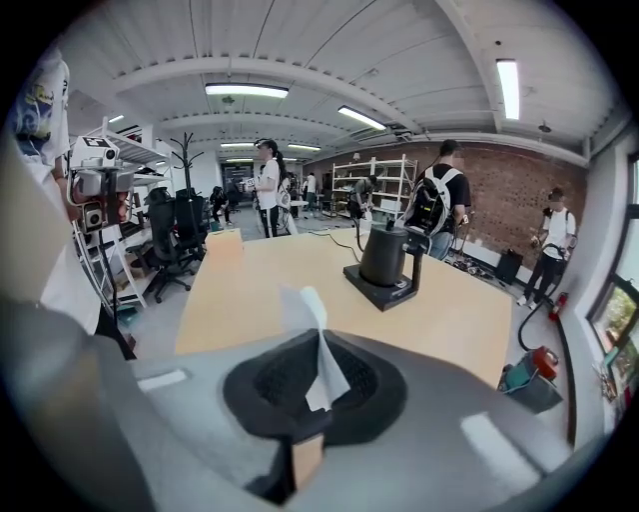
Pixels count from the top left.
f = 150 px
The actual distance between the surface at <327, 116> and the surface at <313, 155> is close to 245 cm.
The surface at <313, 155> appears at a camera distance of 522 cm.
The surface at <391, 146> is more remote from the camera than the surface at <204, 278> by 312 cm.
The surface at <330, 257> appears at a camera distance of 63 cm.
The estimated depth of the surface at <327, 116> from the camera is 287 cm.
